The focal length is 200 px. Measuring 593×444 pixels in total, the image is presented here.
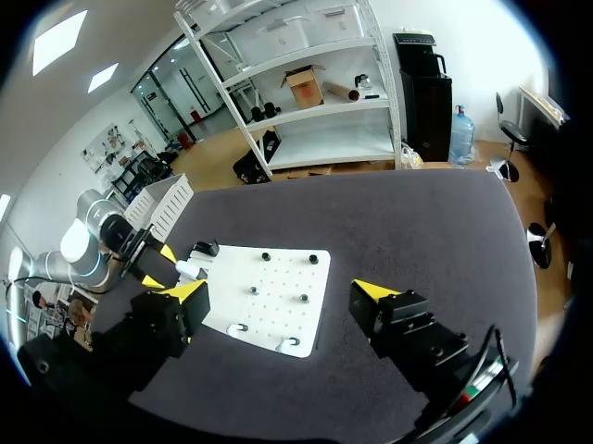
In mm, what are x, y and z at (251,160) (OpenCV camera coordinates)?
(-332, -548, 1870)

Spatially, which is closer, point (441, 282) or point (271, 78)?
point (441, 282)

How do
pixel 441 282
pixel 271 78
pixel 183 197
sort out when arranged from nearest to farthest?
1. pixel 441 282
2. pixel 183 197
3. pixel 271 78

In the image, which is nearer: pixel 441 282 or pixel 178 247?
pixel 441 282

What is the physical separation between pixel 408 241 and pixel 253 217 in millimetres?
300

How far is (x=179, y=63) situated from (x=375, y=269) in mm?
4397

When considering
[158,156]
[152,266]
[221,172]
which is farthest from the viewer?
[158,156]

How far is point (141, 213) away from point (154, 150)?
4305 millimetres

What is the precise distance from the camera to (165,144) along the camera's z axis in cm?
403.1

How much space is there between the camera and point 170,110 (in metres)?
3.465

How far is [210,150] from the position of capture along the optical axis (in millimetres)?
3230

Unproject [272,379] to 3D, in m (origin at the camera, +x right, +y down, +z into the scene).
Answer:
(-0.016, 0.217, 0.191)

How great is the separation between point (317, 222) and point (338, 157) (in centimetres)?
123.1

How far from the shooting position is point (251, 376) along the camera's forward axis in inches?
7.91

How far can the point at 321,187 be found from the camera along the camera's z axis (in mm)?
394

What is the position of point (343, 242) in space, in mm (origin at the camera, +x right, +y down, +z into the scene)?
(90, 42, 294)

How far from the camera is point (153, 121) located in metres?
3.534

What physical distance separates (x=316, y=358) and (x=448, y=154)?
166.6 centimetres

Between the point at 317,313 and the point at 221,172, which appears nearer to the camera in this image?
the point at 317,313

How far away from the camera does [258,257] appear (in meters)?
0.327

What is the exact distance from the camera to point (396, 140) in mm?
1121

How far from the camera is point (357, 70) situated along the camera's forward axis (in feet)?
3.872

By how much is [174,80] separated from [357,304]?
15.067 ft
